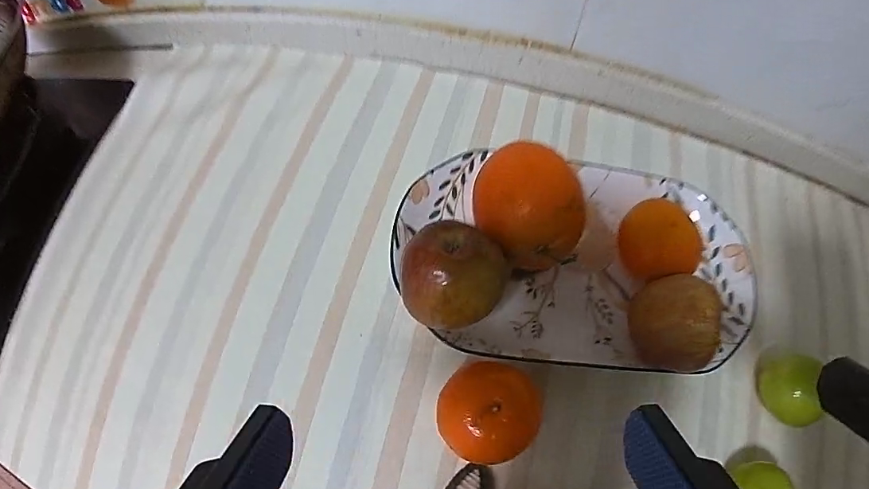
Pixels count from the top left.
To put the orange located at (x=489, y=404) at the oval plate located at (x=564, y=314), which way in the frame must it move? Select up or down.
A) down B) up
B
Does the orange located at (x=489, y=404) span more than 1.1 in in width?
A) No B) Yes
B
